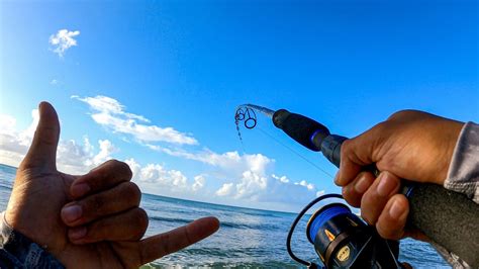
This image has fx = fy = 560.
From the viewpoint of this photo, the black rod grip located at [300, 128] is 32 inches away.
